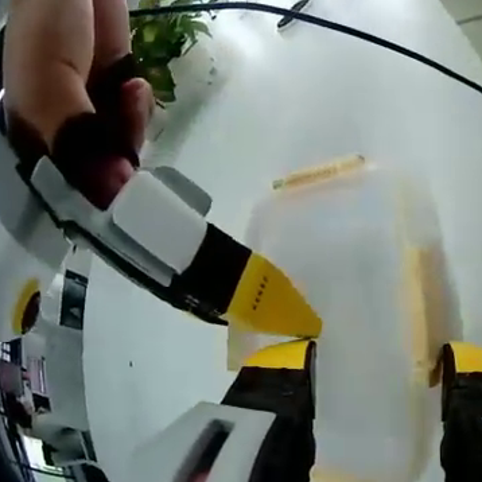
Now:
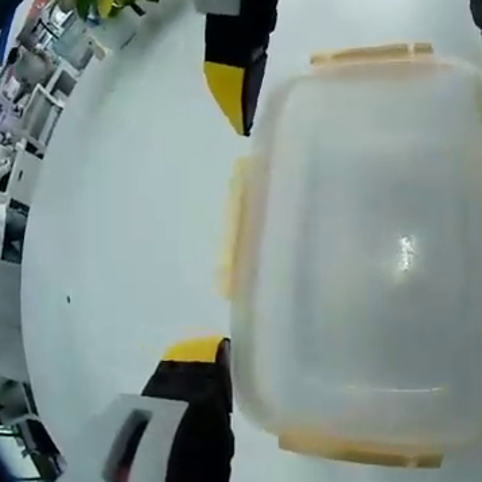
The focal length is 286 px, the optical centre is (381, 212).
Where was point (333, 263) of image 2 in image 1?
[333, 340]
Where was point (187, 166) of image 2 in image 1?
hidden
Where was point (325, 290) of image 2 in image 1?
[329, 361]
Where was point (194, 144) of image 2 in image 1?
hidden
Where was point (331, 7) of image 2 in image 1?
[315, 98]
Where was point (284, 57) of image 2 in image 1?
[282, 158]
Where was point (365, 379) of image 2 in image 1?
[365, 430]
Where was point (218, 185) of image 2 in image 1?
hidden
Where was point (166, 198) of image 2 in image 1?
hidden
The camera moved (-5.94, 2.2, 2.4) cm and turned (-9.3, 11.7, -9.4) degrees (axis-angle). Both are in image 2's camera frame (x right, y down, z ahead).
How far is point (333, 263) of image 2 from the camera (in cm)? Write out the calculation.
In image 1: (333, 340)
Lens distortion: too large to triangulate
Depth by eye ≈ 17.3 cm
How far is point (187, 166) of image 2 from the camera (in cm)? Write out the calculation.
In image 1: hidden, so can't triangulate
Depth by eye ≈ 21.5 cm
